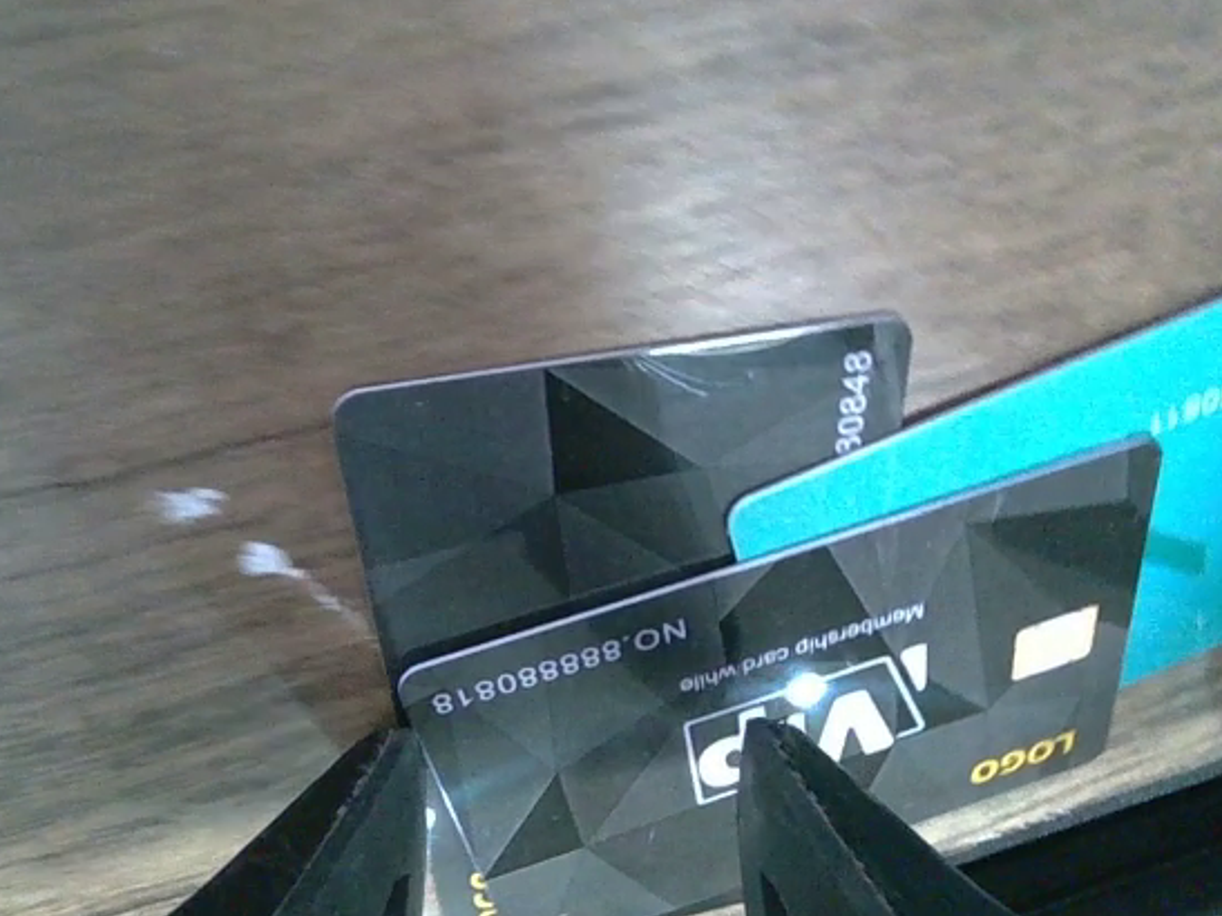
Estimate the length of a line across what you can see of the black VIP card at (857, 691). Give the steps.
True size ≈ 8.8 cm
Edge pixels: (450, 820), (1132, 605)
Size in pixels = √((1132 - 450)² + (820 - 605)²) = 715 px
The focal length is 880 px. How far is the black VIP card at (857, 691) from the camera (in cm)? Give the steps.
Distance = focal length × true size / size in pixels = 880 × 8.8 / 715 = 10.8 cm
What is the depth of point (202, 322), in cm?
6.8
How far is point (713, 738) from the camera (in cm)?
10.3
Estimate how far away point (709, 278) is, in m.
0.076
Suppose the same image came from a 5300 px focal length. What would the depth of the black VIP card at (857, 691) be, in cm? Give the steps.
Distance = focal length × true size / size in pixels = 5300 × 8.8 / 715 = 65.2 cm
